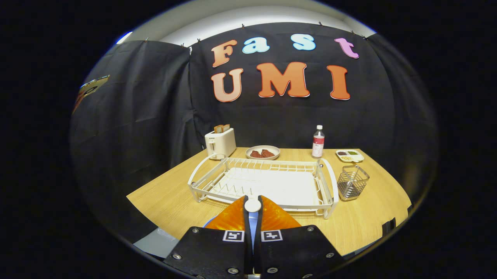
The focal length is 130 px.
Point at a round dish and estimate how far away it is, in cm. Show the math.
Location: (273, 149)
Opposite edges: (245, 152), (279, 152)
Apparent size = 279 - 245 = 34 px
Actual size: about 19.1 cm
Depth = focal length * actual size / apparent size = 130 * 19.1 / 34 = 73.0 cm
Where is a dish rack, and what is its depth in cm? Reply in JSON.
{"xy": [289, 181], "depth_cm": 41.7}
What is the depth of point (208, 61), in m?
0.81
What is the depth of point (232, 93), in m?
0.85
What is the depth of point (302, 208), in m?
0.23
